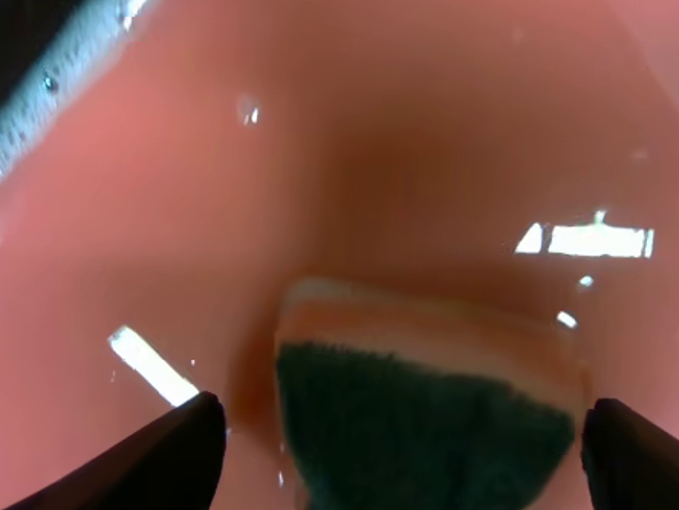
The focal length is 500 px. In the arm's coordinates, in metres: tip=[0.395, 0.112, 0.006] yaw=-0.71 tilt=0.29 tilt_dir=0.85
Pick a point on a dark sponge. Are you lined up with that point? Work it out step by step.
Dark sponge: pixel (425, 443)
Spot straight below the gripper: (401, 420)
Error right in the picture ≈ 0.004 m
Error up in the picture ≈ 0.006 m, after correcting for the viewing angle (in raw pixels, the point is below the landing spot)
Picture right, in the arm's axes = (cos(yaw), sin(yaw)) = (cos(-0.71), sin(-0.71)) = (0.758, -0.652)
Picture up, in the arm's axes = (-sin(yaw), cos(yaw)) = (0.652, 0.758)
Move = error right · picture right + error up · picture up = 0.004 · (0.758, -0.652) + 0.006 · (0.652, 0.758) = (0.007, 0.002) m
New position = tip + move = (0.395, 0.112) + (0.007, 0.002) = (0.402, 0.114) m
Length of the move = √(0.007² + 0.002²) = 0.007 m
Lined up (within 0.02 m)? 0.007 < 0.02, so yes
